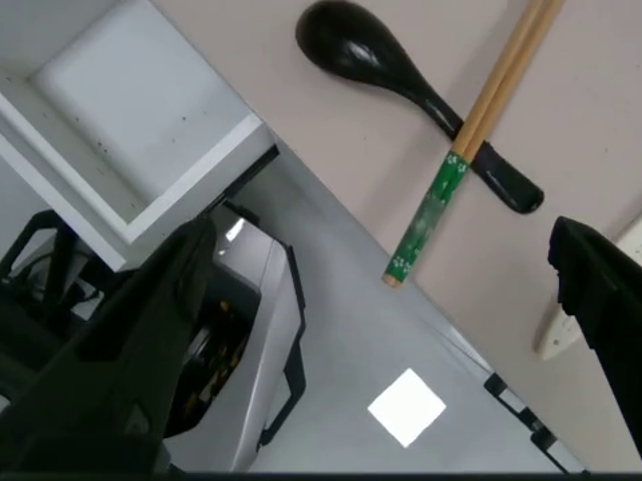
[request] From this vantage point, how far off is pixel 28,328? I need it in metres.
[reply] 0.413m
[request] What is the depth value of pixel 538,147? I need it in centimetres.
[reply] 22.0cm
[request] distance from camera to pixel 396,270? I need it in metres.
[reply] 0.216m
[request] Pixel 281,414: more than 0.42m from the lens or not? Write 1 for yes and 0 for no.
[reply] 1
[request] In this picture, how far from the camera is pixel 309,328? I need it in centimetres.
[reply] 94.1cm
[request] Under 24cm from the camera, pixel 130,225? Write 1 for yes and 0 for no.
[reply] 0
